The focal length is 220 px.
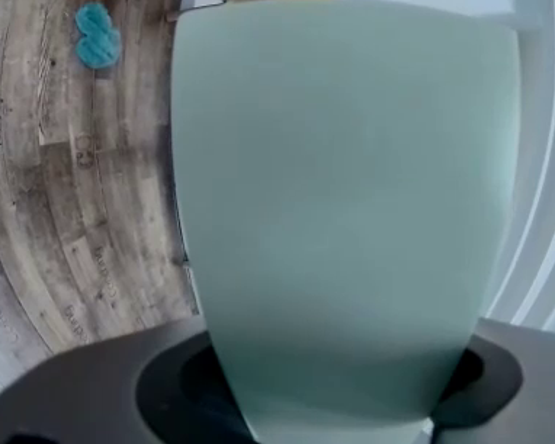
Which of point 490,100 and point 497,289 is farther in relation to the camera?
point 497,289

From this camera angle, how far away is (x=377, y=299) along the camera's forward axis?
0.178ft

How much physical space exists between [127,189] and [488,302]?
1945mm

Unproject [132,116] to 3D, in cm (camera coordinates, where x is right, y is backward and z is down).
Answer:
(-56.6, -74.1, -37.9)

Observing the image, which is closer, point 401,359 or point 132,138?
point 401,359

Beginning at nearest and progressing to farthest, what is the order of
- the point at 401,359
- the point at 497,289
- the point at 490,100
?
the point at 490,100, the point at 401,359, the point at 497,289

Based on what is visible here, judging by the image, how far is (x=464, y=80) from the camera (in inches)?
1.40

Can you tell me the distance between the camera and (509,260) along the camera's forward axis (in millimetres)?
798

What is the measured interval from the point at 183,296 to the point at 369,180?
1.375 meters

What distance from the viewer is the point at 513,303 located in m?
0.799

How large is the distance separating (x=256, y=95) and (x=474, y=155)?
0.057 m

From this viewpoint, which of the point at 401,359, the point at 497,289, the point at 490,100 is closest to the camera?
the point at 490,100

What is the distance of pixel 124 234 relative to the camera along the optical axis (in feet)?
2.649

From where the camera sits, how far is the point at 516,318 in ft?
2.519

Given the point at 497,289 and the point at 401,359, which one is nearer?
the point at 401,359

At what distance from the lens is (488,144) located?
37 mm

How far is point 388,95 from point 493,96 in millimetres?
31

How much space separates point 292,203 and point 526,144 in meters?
1.355

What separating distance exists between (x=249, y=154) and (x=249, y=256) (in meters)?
0.026

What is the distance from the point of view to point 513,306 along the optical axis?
31.40 inches

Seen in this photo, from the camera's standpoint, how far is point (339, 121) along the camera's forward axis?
46mm

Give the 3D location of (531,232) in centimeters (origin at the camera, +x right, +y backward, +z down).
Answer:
(133.4, -69.9, 9.9)

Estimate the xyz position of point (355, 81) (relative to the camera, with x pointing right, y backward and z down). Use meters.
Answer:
(0.017, -0.043, -0.033)
